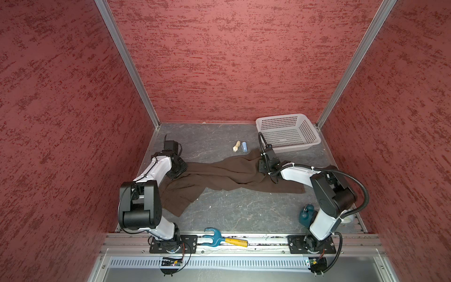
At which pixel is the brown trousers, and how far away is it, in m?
(241, 171), 0.964 m
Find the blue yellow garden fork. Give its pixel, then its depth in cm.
(217, 236), 77.0 cm
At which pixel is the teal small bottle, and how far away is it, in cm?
(305, 216), 76.1 cm
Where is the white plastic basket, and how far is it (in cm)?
(285, 133), 117.9 cm
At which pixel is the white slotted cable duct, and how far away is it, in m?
(247, 263), 0.715 m
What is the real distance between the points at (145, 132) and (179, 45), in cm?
59.1
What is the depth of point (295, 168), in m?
0.637
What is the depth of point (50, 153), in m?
0.527
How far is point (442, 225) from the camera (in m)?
0.546
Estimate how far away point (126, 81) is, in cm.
92.6
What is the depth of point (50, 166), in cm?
53.1
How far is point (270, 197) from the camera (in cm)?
90.2
